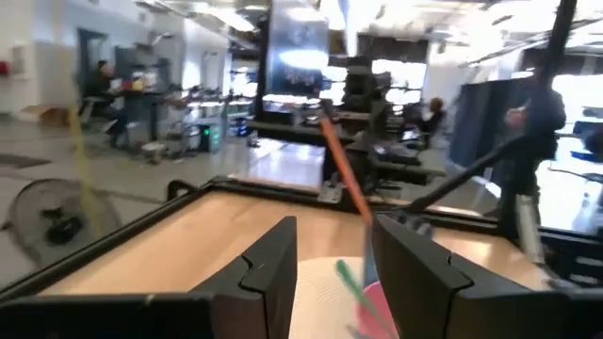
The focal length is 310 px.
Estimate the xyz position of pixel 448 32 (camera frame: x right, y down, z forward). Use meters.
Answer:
(2.048, -1.985, 4.281)

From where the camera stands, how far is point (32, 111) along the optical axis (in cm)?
458.2

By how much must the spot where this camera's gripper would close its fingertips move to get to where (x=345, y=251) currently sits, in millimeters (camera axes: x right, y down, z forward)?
(65, 125, 444)

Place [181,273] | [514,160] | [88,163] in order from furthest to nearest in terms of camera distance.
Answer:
[88,163] → [514,160] → [181,273]

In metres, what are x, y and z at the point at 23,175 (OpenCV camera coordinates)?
(-2.948, 0.030, 3.169)

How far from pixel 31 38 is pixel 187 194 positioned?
5.348 m

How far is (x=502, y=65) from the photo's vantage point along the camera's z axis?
4104 mm

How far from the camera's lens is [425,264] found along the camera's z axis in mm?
69

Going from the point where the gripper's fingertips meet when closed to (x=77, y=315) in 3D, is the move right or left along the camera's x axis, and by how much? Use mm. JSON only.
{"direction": "left", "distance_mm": 37}

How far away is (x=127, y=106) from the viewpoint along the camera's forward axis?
457.0 centimetres

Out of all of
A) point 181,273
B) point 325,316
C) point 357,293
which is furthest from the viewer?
point 181,273

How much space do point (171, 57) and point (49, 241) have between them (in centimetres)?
401.6

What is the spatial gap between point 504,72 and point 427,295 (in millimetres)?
5013

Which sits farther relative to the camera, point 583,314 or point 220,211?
point 220,211

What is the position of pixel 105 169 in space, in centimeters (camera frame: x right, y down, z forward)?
(-251.4, -4.8, 384.3)

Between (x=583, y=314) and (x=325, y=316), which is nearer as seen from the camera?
(x=583, y=314)

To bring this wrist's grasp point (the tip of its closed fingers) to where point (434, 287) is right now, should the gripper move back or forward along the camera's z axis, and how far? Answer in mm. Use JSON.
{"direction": "back", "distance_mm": 45}

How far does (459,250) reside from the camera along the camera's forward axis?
610mm

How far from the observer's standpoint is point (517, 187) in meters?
0.678

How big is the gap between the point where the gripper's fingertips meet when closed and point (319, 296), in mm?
343

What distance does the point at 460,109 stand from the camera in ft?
13.672

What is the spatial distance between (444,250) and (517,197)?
74.9 centimetres

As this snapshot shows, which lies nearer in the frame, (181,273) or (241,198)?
(181,273)

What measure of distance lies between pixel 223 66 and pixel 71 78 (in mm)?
2239

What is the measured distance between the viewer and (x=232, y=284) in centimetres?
6.1

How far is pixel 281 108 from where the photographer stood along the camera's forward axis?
4.208 ft

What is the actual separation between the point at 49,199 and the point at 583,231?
2.122 m
